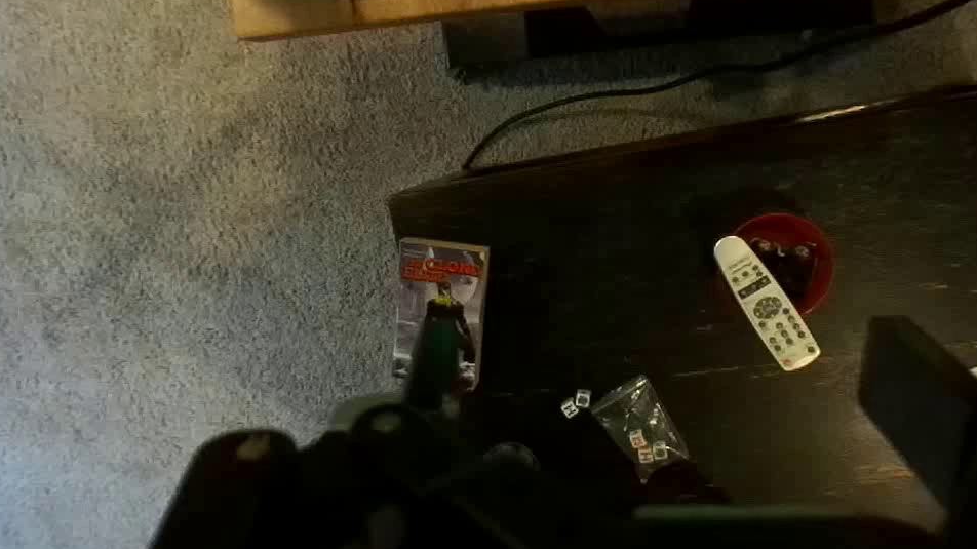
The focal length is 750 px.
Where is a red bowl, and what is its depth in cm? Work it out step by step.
Position in the image: (819, 272)
Endpoints: (763, 214), (827, 291)
Span in the image = sqrt((827 - 763)**2 + (291 - 214)**2) = 100 px
Actual span ~ 10.6 cm
Distance from the camera = focal length * actual span / span in the image = 750 * 10.6 / 100 = 79.5 cm
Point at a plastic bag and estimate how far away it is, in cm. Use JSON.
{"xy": [642, 424], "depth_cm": 92.0}
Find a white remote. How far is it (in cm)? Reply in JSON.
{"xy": [768, 304], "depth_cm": 78.1}
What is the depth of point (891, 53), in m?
1.165
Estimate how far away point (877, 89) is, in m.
1.182
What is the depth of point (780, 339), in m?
0.785
